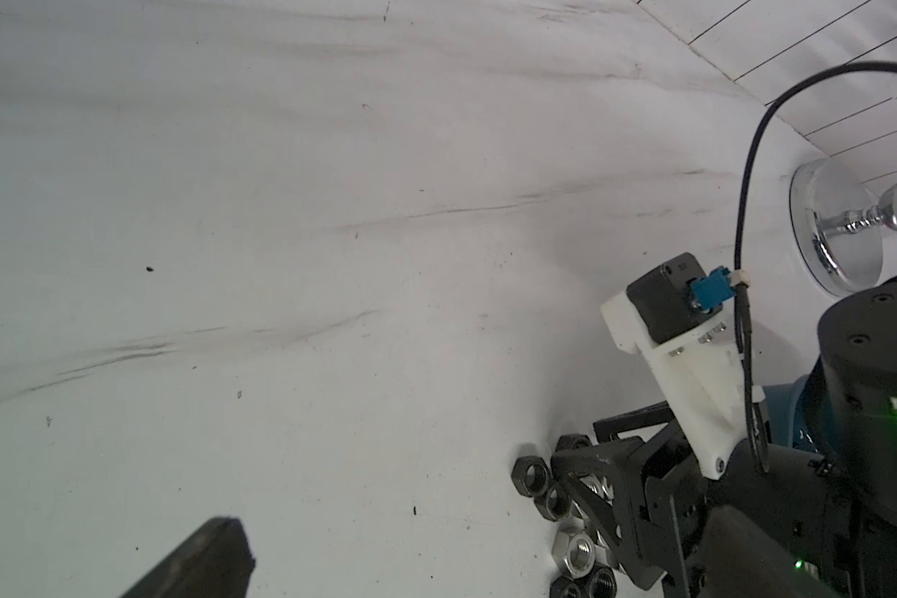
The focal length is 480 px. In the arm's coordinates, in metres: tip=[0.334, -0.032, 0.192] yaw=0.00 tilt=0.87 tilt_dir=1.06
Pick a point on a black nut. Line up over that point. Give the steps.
Black nut: at (564, 594)
Going straight down, the gripper lands at: (279, 451)
Offset right in the picture ~ 0.169 m
Offset up in the picture ~ -0.083 m
Picture right, in the arm's axes = (cos(yaw), sin(yaw)) = (cos(0.00), sin(0.00)) = (1.000, 0.000)
Picture up, in the arm's axes = (-sin(yaw), cos(yaw)) = (0.000, 1.000)
Move = offset right * picture right + offset up * picture up = 0.169 * (1.000, 0.000) + (-0.083) * (0.000, 1.000) = (0.169, -0.083) m
Target = tip + move = (0.334, -0.032) + (0.169, -0.083) = (0.503, -0.115) m
Length of the move = sqrt(0.169**2 + (-0.083)**2) = 0.188 m
Lined up to begin with (within 0.02 m)? 0.188 >= 0.02, so no
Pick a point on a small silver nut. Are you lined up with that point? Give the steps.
Small silver nut: at (574, 546)
Going straight down, the gripper lands at: (279, 451)
Offset right in the picture ~ 0.185 m
Offset up in the picture ~ -0.062 m
Picture right, in the arm's axes = (cos(yaw), sin(yaw)) = (cos(0.00), sin(0.00)) = (1.000, 0.000)
Picture up, in the arm's axes = (-sin(yaw), cos(yaw)) = (0.000, 1.000)
Move = offset right * picture right + offset up * picture up = 0.185 * (1.000, 0.000) + (-0.062) * (0.000, 1.000) = (0.185, -0.062) m
Target = tip + move = (0.334, -0.032) + (0.185, -0.062) = (0.519, -0.094) m
Length of the move = sqrt(0.185**2 + (-0.062)**2) = 0.195 m
Lined up (within 0.02 m)? 0.195 >= 0.02, so no
